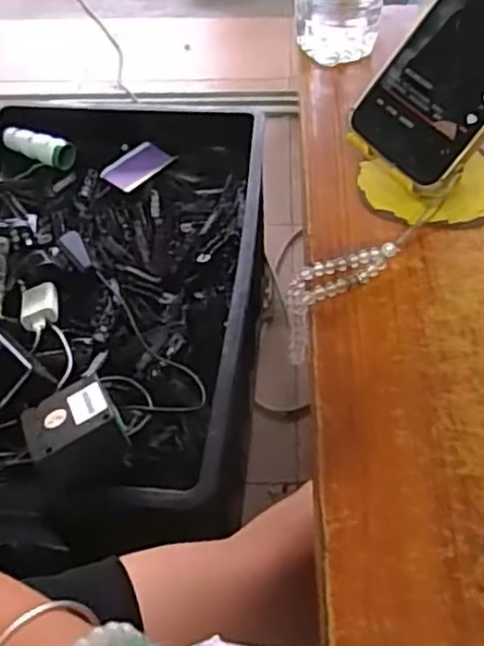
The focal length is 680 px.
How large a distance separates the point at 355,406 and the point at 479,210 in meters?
0.171

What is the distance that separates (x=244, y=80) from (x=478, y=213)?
122.6 cm

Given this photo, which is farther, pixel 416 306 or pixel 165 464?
pixel 165 464

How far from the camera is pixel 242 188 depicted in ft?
3.095

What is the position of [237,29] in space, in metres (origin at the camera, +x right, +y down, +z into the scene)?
(-0.013, -0.743, 1.656)

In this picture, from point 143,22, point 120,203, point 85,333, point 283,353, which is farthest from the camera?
point 143,22

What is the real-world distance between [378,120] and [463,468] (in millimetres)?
209

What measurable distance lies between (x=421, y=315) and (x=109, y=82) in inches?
54.71

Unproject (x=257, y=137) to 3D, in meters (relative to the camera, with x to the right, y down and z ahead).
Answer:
(0.023, -0.275, 0.988)

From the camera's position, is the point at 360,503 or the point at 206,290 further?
the point at 206,290

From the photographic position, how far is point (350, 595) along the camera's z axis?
0.970ft

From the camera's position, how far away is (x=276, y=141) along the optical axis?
1464 mm

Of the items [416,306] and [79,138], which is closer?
[416,306]

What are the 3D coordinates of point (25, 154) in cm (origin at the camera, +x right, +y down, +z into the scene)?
(-32.2, -25.2, 100.5)

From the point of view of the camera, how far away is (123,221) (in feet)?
3.055

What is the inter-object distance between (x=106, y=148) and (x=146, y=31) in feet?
2.836

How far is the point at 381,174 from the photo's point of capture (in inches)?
17.49

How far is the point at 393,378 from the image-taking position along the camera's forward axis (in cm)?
35.7

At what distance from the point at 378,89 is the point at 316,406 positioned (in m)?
0.200

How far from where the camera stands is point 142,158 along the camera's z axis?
0.986 meters

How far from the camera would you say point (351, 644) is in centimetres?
28.5

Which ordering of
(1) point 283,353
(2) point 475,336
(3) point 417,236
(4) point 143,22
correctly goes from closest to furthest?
(2) point 475,336, (3) point 417,236, (1) point 283,353, (4) point 143,22

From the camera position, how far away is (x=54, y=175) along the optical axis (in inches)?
38.63
